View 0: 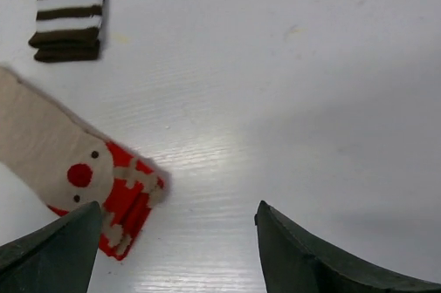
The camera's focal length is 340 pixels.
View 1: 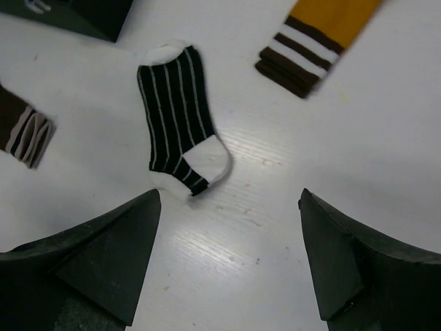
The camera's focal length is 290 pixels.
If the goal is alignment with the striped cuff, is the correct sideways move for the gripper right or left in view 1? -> Right
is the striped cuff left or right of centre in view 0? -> Left
